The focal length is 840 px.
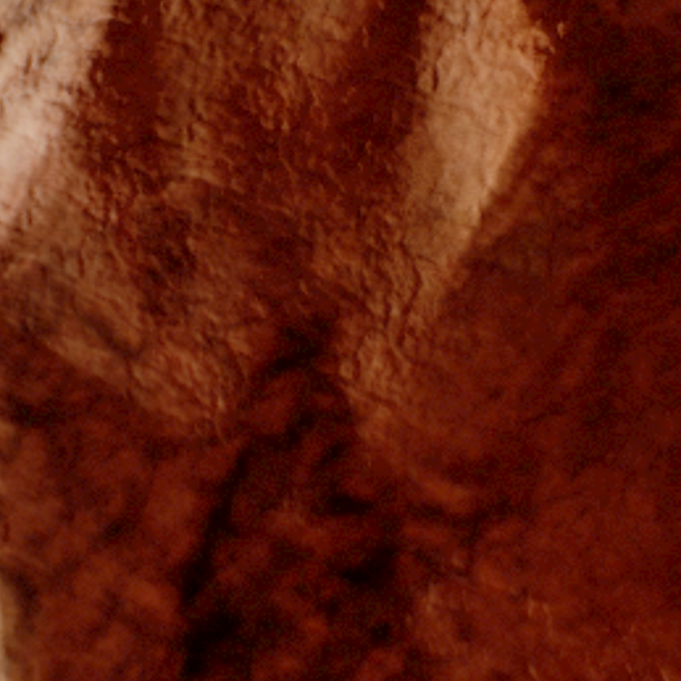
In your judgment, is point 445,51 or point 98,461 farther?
point 98,461

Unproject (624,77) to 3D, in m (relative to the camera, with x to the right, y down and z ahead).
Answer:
(1.08, -1.00, 3.01)

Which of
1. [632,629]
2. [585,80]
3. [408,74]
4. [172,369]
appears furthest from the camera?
[172,369]

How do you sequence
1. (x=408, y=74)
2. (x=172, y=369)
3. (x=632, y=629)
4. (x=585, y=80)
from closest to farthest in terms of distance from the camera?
(x=585, y=80) < (x=408, y=74) < (x=632, y=629) < (x=172, y=369)

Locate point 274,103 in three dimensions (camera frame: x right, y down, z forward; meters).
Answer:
(-0.27, -1.01, 3.45)

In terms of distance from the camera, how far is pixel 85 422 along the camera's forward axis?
4033 millimetres

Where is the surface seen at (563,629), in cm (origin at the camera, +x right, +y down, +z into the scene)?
(92, 112, 366)

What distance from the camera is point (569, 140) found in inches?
122

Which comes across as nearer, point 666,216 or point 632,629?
point 666,216

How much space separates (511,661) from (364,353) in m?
1.38

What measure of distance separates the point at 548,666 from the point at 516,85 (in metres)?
2.35

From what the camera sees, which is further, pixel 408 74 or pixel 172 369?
pixel 172 369

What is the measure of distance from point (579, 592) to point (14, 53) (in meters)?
3.48

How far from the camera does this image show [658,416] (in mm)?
3321

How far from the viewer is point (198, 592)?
4.01 metres

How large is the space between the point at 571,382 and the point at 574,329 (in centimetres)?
22

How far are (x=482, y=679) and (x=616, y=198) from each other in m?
2.05

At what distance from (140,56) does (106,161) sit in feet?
1.62

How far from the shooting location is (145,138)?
3662 millimetres

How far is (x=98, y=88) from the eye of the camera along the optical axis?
371cm

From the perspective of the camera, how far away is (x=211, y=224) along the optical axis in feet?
11.9

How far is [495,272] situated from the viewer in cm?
330

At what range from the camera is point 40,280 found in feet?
13.0
